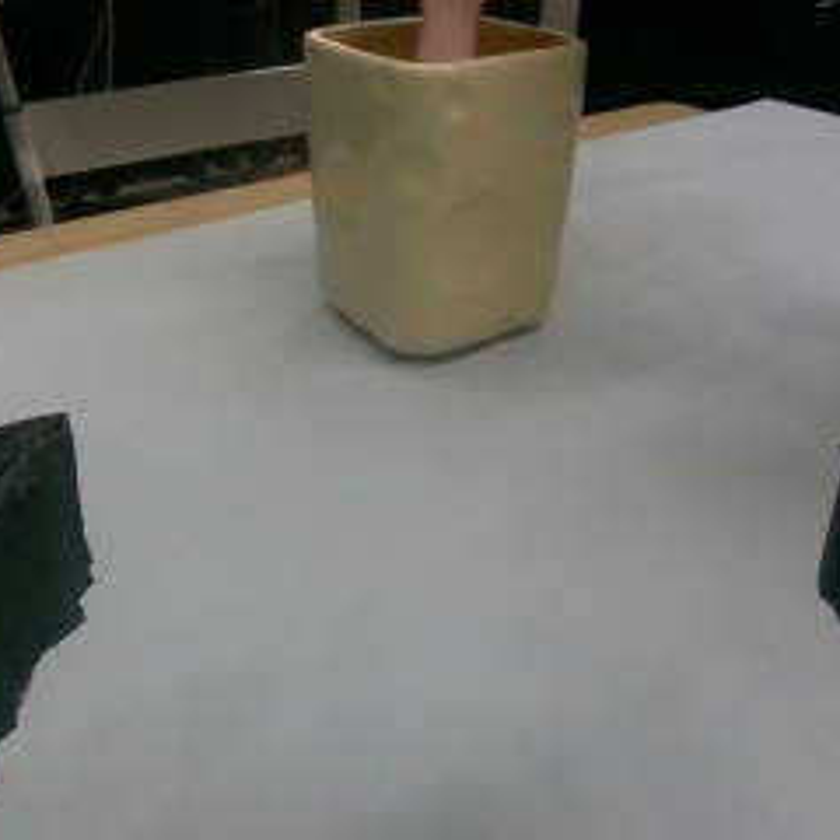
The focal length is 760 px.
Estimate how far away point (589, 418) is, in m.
0.275
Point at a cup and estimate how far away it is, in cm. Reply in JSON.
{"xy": [439, 138], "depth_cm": 24.6}
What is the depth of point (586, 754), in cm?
17.3
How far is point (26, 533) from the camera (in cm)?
7.7
